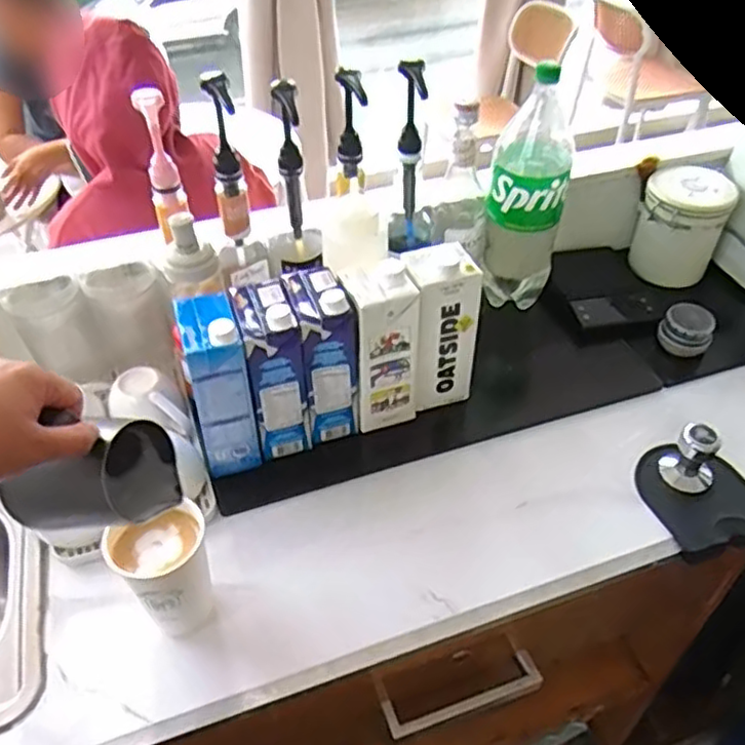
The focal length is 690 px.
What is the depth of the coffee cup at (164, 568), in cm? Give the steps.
Edges: (146, 521), (189, 635)
Real size ≈ 11.7 cm
Apparent size = √((189 − 146)² + (635 − 521)²) = 122 px
Distance from the camera = focal length × real size / apparent size = 690 × 11.7 / 122 = 66.2 cm
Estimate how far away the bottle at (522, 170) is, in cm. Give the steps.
Edges: (549, 60), (509, 302)
Real size ≈ 33.1 cm
Apparent size = √((549 − 509)² + (302 − 60)²) = 245 px
Distance from the camera = focal length × real size / apparent size = 690 × 33.1 / 245 = 93.2 cm
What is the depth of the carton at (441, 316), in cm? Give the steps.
Edges: (438, 244), (456, 402)
Real size ≈ 19.4 cm
Apparent size = √((456 − 438)² + (402 − 244)²) = 159 px
Distance from the camera = focal length × real size / apparent size = 690 × 19.4 / 159 = 84.2 cm
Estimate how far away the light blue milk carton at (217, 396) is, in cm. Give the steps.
Edges: (202, 295), (234, 474)
Real size ≈ 20.4 cm
Apparent size = √((234 − 202)² + (474 − 295)²) = 182 px
Distance from the camera = focal length × real size / apparent size = 690 × 20.4 / 182 = 77.3 cm
